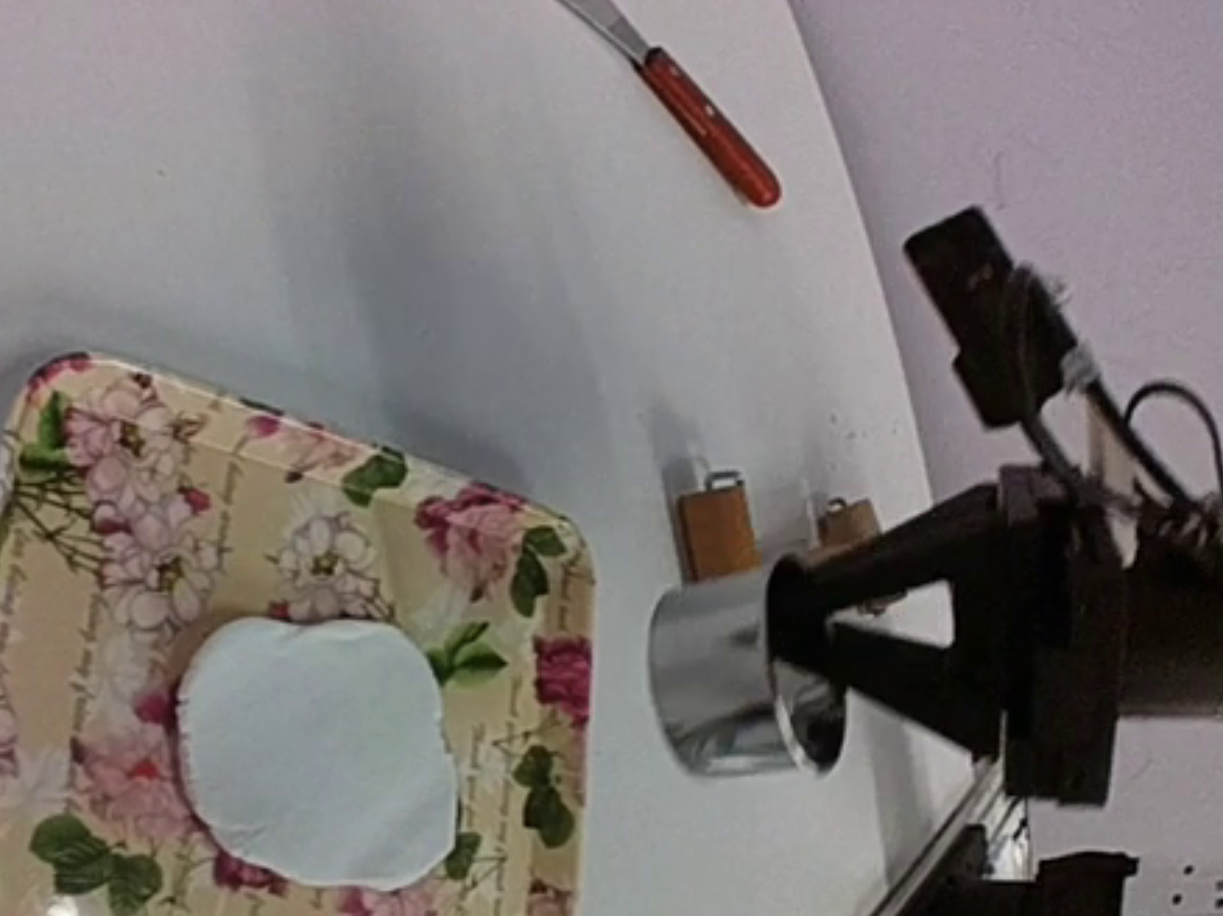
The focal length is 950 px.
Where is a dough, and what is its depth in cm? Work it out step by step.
Location: (316, 763)
Endpoints: (314, 884), (321, 625)
Size in pixels = √((321 − 314)² + (884 − 625)²) = 259 px
Physical size ≈ 7.4 cm
Distance = focal length × physical size / size in pixels = 950 × 7.4 / 259 = 27.1 cm
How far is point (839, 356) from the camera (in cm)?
57.3
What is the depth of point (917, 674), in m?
0.247
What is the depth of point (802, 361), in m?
0.534
